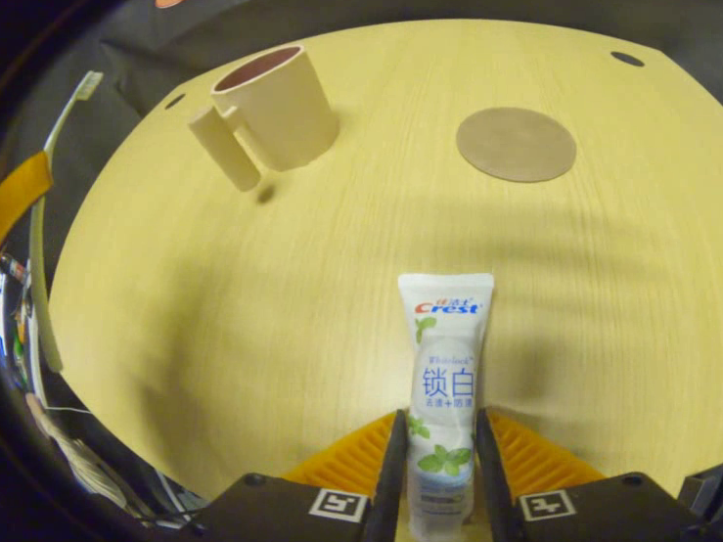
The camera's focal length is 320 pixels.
straight-line distance the spot at pixel (x=327, y=163) to the spot at pixel (x=557, y=65) (centimeters) = 28
deeper of the spot at pixel (x=612, y=345) and the spot at pixel (x=557, y=65) = spot at pixel (x=557, y=65)
the spot at pixel (x=346, y=231) depth (centimeters) = 19
the spot at pixel (x=518, y=298) observed depth (centimeters) = 15
the spot at pixel (x=327, y=163) range from camera (centimeters) = 22
